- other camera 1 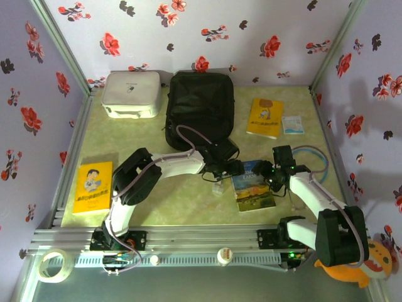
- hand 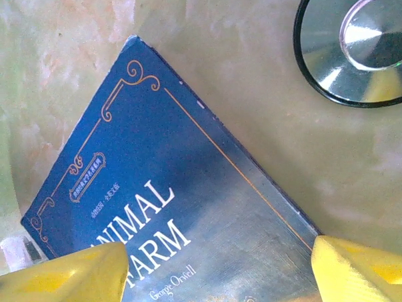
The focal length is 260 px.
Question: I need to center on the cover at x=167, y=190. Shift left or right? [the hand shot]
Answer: left

